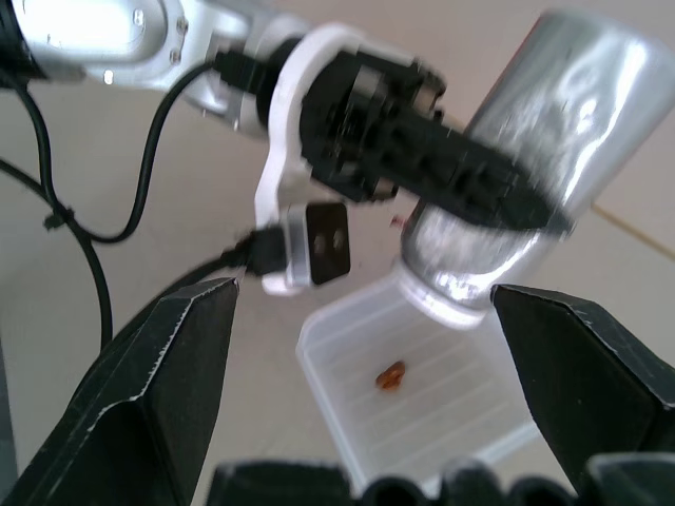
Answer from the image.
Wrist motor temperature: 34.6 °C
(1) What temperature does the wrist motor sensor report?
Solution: 34.6 °C
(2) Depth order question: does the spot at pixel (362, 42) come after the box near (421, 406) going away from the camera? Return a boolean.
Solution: false
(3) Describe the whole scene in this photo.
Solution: A robot arm with a black gripper and a small camera on a white bracket holds a shiny silver cylindrical container, tilted over a translucent plastic tray. A small reddish-brown item lies in the tray, which rests on a pale surface. The dark jaws of another gripper frame the bottom of the view.
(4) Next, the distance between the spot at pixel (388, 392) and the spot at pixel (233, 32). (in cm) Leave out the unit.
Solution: 19.8
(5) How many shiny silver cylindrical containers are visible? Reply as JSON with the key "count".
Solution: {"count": 1}
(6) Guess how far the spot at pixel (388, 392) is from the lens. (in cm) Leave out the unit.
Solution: 23.7
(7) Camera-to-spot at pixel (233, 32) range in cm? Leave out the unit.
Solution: 17.6
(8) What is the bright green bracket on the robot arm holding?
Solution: The bracket is white, not green; it holds a small camera.
